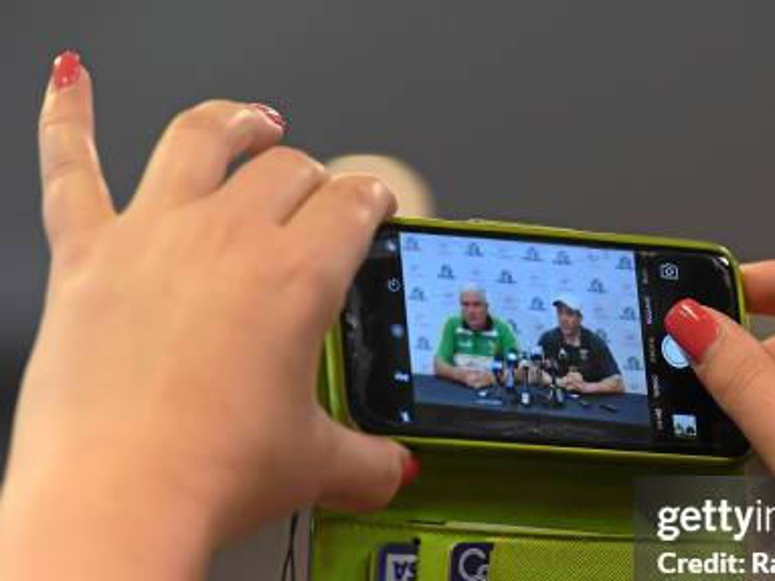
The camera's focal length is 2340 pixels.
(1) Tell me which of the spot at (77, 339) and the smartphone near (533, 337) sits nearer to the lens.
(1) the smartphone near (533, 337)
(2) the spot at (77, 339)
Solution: 2
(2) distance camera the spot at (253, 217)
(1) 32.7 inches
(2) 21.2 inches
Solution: 2
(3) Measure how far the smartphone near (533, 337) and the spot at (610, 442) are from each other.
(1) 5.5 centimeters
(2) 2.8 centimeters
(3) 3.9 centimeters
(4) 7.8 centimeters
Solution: 3
